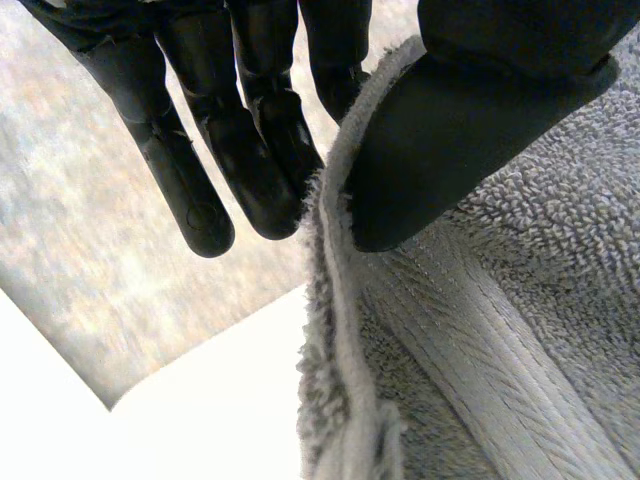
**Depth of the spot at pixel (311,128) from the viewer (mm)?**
around 590 millimetres

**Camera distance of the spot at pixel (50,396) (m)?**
around 0.478 metres

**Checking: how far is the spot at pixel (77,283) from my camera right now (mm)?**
around 540 millimetres

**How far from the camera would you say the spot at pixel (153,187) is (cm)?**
around 54.1 centimetres

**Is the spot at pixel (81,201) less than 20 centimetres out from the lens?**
no

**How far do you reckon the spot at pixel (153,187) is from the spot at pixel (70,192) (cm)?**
around 10.3 centimetres

